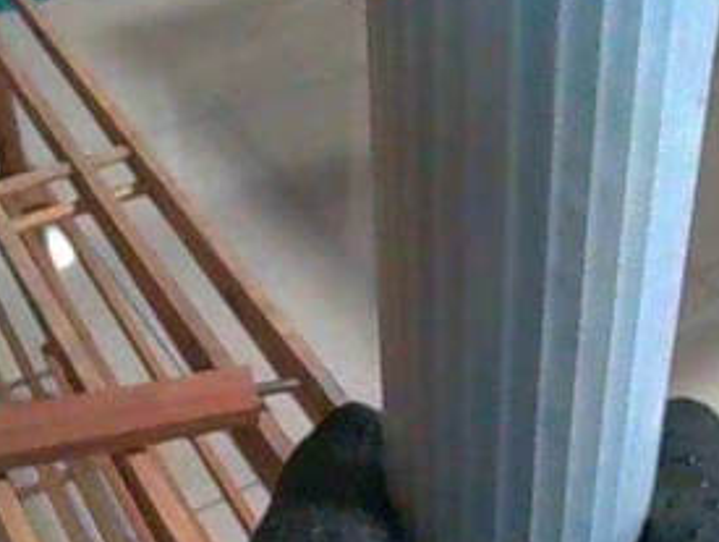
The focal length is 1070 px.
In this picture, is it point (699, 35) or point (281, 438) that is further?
point (281, 438)

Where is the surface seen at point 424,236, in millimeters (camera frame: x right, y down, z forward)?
(4, -2, 68)

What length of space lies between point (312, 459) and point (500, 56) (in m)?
0.042

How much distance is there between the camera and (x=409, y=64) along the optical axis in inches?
2.55

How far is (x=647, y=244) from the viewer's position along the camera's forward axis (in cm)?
6.7

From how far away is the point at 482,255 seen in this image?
65mm

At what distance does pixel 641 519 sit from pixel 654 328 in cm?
1.5

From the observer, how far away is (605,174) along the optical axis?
6.3 centimetres

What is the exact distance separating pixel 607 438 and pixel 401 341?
0.016 metres

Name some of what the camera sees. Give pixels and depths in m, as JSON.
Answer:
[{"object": "broom pole", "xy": [542, 276], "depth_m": 0.065}]

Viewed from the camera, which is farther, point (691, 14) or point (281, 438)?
point (281, 438)

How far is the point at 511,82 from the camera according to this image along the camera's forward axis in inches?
2.42

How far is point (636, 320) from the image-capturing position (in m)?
0.069

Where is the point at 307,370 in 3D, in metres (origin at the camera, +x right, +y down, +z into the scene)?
(-0.020, 0.038, 0.409)

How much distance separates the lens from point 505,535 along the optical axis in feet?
0.240

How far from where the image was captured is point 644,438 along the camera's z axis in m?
0.072
